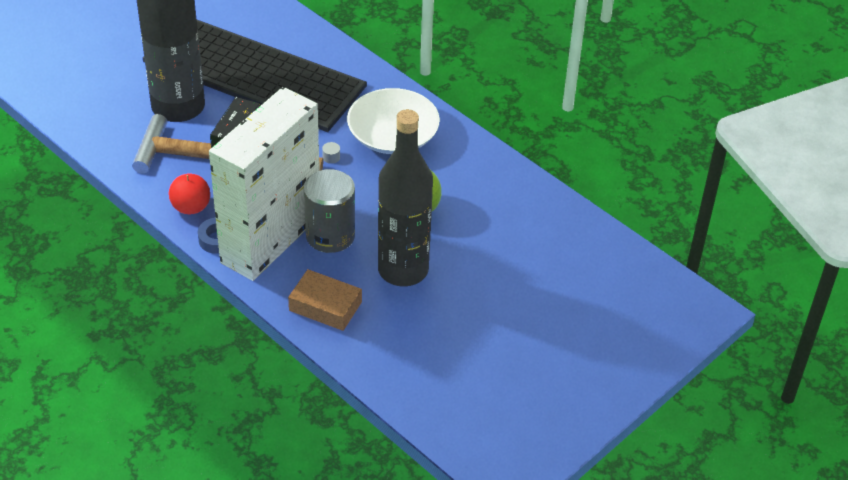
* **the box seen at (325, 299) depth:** 2.16 metres
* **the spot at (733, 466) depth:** 3.07 metres
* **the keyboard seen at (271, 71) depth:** 2.51 metres
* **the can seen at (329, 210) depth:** 2.19 metres
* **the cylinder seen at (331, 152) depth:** 2.38 metres
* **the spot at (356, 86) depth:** 2.50 metres
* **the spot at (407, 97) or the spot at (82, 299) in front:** the spot at (407, 97)
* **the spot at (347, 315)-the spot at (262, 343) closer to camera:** the spot at (347, 315)
